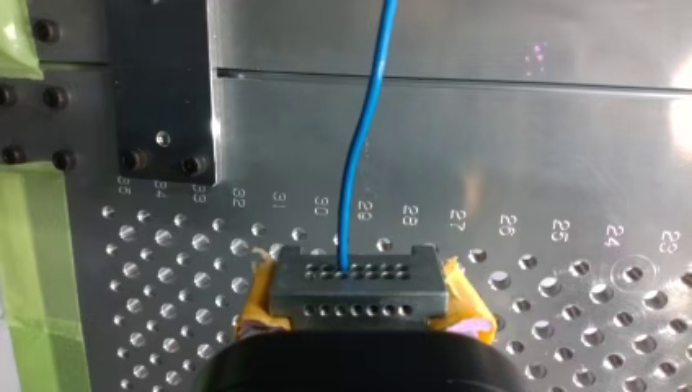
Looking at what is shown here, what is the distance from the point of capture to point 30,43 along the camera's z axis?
0.753 ft

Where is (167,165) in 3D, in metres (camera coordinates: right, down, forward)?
(-0.083, -0.020, 0.226)

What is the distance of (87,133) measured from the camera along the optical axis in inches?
9.34

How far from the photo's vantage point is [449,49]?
18.9 centimetres

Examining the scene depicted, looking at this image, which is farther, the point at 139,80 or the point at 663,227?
the point at 139,80

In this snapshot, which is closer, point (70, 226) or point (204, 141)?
point (204, 141)

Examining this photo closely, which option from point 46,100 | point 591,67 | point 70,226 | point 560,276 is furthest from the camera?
point 70,226

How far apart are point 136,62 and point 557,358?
224 millimetres

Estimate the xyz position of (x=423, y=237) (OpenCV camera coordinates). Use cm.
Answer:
(3.3, 1.2, 21.2)

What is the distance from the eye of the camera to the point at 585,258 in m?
0.199

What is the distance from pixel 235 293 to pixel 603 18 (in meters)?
0.194

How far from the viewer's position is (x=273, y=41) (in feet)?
0.670

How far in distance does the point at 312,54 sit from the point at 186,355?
6.58 inches

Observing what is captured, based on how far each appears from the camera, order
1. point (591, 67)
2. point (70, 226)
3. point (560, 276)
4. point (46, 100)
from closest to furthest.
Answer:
point (591, 67), point (560, 276), point (46, 100), point (70, 226)

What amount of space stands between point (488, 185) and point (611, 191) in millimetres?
45

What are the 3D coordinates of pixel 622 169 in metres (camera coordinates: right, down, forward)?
(0.104, -0.015, 0.187)

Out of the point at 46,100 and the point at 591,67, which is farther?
the point at 46,100

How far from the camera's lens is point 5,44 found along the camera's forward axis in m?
0.230

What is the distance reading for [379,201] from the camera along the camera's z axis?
0.697 feet

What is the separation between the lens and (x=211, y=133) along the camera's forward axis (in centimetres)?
21.7

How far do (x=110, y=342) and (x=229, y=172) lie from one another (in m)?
0.125

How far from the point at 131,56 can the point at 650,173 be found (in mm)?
218

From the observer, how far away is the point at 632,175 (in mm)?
186
